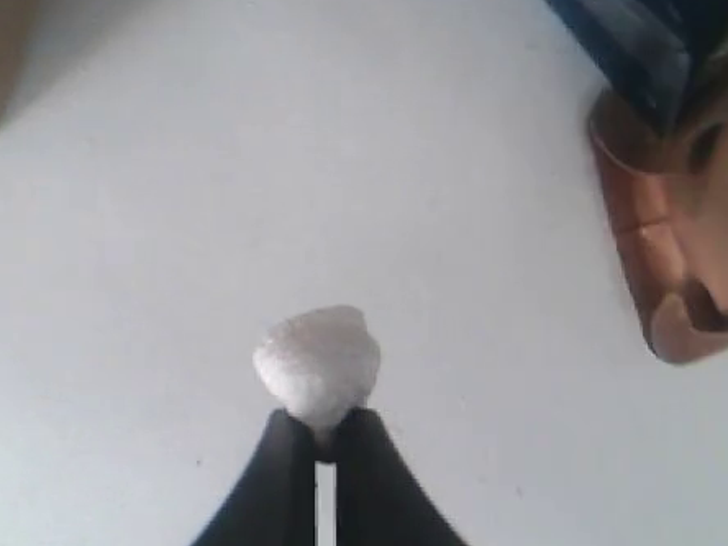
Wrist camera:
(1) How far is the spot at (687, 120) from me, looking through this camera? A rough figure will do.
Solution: 0.21 m.
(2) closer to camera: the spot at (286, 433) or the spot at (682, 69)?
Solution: The spot at (286, 433) is closer to the camera.
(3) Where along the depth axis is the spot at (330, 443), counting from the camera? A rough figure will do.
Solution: I'd say 0.11 m.
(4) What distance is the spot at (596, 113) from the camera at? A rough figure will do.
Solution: About 0.23 m from the camera.
